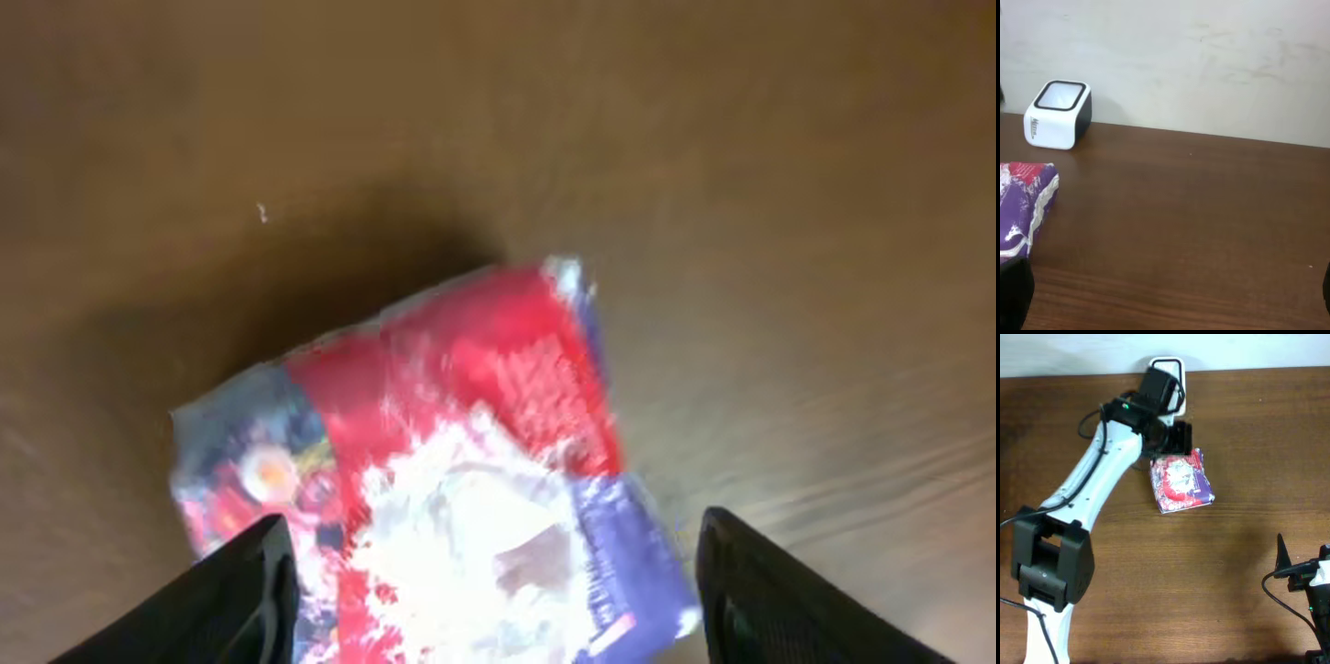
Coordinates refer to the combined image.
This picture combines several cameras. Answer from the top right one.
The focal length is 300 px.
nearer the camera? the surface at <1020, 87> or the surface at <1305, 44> The closer one is the surface at <1305, 44>.
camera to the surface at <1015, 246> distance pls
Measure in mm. Roughly 268 millimetres from the viewpoint.
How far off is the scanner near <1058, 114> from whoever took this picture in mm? 504 millimetres from the camera.
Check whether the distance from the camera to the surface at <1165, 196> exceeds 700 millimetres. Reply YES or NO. NO
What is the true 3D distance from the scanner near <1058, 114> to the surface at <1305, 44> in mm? Roughly 451 millimetres.
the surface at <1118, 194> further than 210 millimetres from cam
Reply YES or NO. YES
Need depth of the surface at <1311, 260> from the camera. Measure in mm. That's 331 millimetres.
